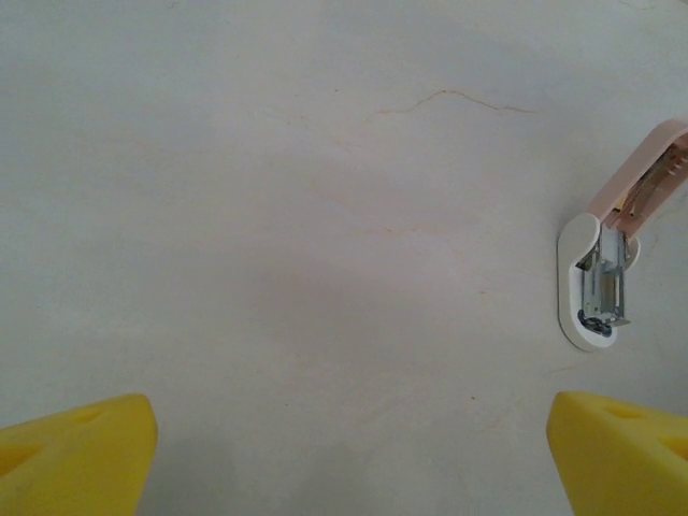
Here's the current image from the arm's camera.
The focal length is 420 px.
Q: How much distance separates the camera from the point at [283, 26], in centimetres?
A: The point at [283, 26] sits about 23.1 centimetres away.
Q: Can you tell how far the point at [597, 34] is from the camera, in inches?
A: It's 14.0 inches away.
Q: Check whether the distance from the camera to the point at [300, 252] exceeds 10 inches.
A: No.
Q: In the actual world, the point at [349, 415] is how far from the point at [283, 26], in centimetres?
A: About 20.4 centimetres.
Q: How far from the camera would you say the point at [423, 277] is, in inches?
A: That's 7.4 inches.
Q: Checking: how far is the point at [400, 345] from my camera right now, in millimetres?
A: 169 millimetres from the camera.
